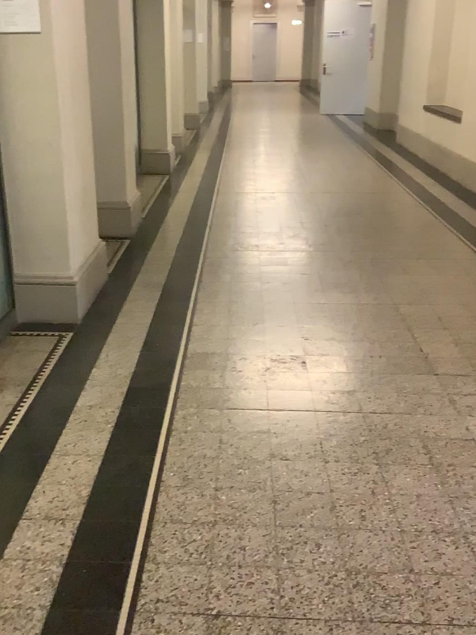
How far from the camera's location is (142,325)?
3995 millimetres

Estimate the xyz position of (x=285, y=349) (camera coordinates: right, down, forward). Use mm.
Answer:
(243, 165, 3720)

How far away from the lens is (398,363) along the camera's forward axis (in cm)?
360

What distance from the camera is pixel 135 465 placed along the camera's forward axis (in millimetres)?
2682

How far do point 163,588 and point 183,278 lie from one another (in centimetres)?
290

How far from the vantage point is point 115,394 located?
322 cm

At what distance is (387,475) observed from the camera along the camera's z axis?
266cm

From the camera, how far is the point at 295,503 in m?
2.49

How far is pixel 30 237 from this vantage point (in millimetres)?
3946

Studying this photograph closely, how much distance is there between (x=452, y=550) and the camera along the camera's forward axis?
227 centimetres

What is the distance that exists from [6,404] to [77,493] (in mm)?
778

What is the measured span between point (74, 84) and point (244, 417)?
6.67 feet

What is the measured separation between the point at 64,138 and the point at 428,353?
220cm

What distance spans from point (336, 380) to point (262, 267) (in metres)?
1.72

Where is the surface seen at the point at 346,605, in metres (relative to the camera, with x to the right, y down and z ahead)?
(0.30, 0.80, 2.03)

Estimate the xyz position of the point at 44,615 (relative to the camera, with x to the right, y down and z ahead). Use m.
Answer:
(-0.53, 0.81, 1.95)

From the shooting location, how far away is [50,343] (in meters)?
3.76
